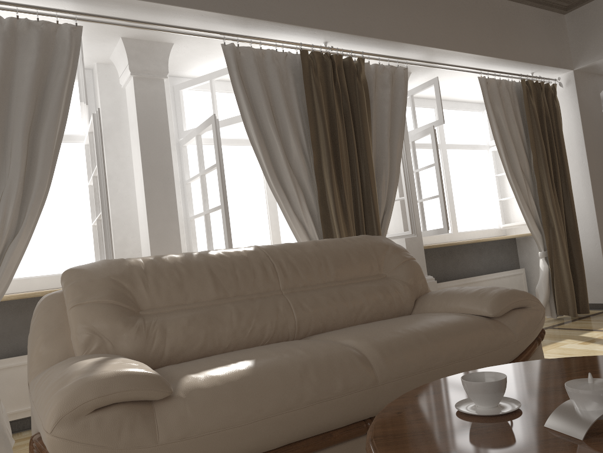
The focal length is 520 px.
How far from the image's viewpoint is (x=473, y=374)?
4.24 feet

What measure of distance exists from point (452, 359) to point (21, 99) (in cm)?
239

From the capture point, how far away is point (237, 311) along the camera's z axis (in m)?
2.20

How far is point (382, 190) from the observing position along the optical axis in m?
3.79

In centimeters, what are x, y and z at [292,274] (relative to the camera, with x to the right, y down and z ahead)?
(-4, 23, 246)

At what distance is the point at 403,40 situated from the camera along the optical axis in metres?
3.87

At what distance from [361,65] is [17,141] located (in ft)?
7.50

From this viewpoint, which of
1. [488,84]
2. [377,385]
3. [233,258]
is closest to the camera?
[377,385]

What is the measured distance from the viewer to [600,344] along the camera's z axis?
350 cm

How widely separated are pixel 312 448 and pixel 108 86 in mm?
2870

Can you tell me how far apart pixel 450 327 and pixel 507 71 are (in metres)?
3.49

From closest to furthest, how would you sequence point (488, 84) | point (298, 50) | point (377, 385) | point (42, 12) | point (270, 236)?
point (377, 385) → point (42, 12) → point (298, 50) → point (270, 236) → point (488, 84)

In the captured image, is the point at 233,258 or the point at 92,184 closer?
the point at 233,258

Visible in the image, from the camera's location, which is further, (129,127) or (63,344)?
(129,127)

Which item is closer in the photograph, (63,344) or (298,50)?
(63,344)

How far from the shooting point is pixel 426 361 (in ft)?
6.51

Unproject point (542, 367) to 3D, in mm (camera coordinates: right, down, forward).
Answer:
(718, 420, 1555)

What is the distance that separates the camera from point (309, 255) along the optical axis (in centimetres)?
258

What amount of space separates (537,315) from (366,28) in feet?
7.59

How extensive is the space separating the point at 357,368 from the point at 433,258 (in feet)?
11.0

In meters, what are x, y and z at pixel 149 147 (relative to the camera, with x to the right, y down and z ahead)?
(-0.97, -0.50, 3.32)

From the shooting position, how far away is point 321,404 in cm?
172

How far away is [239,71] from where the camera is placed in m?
3.34
